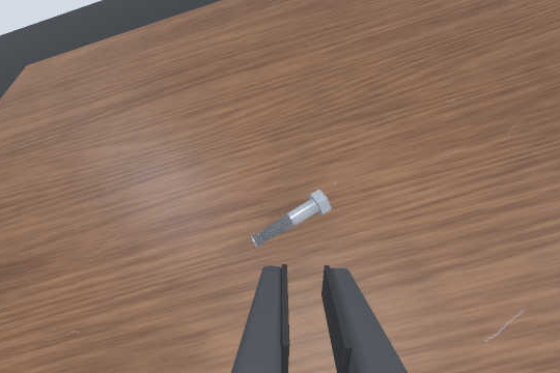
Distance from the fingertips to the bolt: 5 centimetres.
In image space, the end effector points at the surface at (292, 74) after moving up.
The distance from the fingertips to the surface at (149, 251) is 10 centimetres.
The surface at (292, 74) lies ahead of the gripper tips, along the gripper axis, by 17 centimetres.
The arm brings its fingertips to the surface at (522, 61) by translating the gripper 16 centimetres to the right, 8 centimetres up and 12 centimetres forward.
